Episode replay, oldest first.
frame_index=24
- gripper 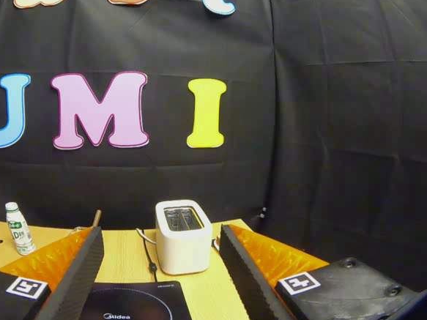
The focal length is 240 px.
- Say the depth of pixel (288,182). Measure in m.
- 1.117 metres
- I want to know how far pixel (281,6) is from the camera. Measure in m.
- 0.986 metres
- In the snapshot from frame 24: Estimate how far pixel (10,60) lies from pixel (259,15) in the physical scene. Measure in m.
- 1.239 metres
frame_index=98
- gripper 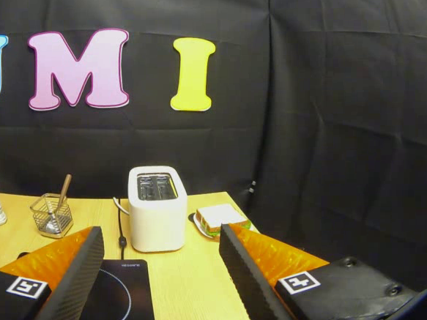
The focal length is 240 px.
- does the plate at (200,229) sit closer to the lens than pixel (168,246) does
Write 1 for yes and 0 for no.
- 0
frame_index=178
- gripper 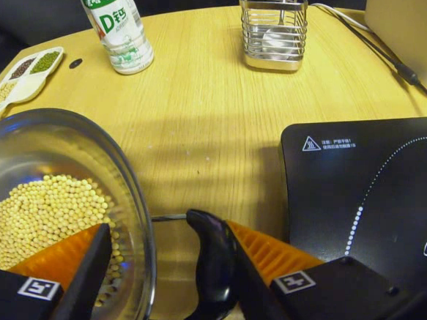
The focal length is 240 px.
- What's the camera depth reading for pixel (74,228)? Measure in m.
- 0.172 metres
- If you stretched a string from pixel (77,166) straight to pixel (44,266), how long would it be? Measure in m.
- 0.131 metres
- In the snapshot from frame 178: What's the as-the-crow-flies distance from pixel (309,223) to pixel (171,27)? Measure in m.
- 0.406 metres
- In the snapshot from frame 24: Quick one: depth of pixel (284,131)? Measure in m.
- 1.114 metres
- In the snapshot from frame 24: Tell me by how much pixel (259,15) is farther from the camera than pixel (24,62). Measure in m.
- 0.411 metres
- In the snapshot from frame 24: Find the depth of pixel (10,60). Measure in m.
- 0.577 metres
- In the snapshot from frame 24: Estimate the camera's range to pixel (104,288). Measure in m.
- 0.428 metres
